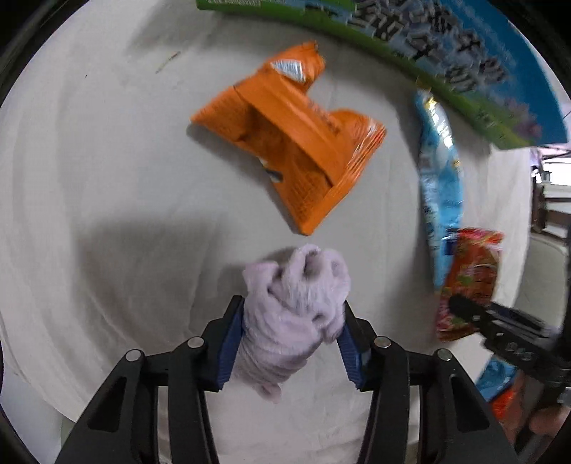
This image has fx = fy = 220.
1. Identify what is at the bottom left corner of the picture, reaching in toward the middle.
It is a black robotic gripper finger with jointed parts and screws.
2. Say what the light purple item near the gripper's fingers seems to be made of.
It seems to be made of soft, crumpled fabric.
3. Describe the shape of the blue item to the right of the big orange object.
Long, narrow strip
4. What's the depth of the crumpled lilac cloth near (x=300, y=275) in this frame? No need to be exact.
91 millimetres.
